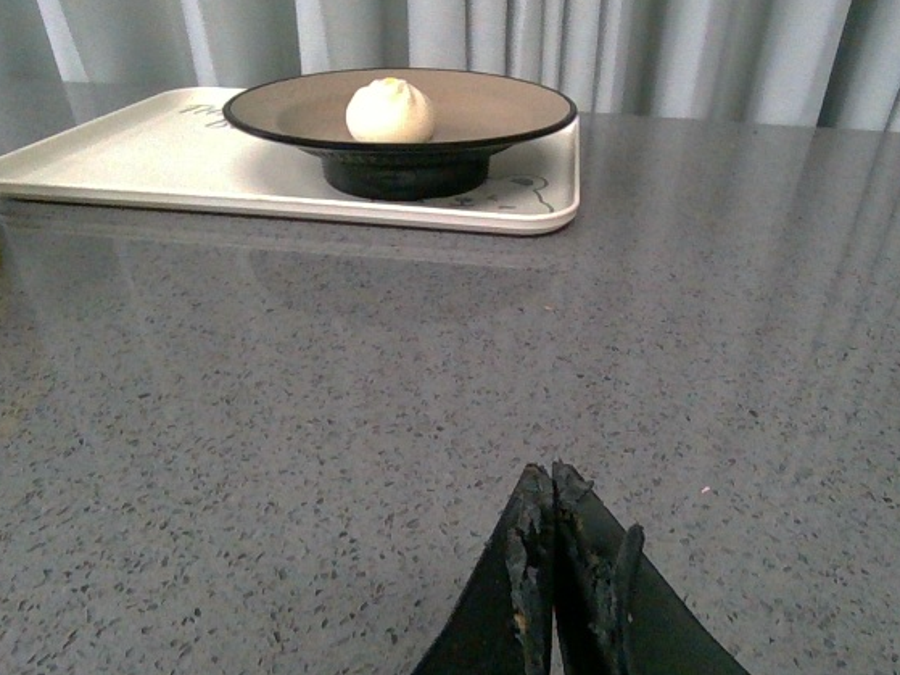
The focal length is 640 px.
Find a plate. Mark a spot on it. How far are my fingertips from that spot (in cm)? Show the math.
Where the fingertips would meet: at (532, 480), depth ≈ 10.0 cm
Plate: at (487, 111), depth ≈ 47.2 cm
Ahead = object depth − fingertip depth = 47.2 − 10.0 = 37.2 cm
Right of the fingertips ≈ -0.4 cm
Down from the fingertips ≈ -18.8 cm
Distance = √(ahead² + right² + down²) = √(37.2² + (-0.4)² + (-18.8)²) = 41.7 cm
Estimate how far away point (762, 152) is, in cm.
55.2
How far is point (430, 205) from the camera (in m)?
0.396
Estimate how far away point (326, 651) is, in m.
0.155
